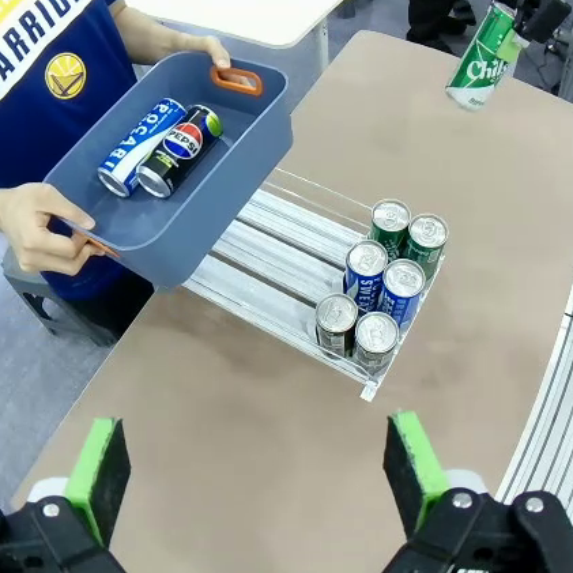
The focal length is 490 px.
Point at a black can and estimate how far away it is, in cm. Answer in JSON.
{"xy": [188, 142], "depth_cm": 55.6}
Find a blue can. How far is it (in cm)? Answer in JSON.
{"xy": [117, 176], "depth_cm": 55.3}
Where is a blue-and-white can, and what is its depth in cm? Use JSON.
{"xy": [402, 278], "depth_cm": 57.6}
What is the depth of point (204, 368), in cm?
70.8
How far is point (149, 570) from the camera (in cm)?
57.9
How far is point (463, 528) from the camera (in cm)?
8.4
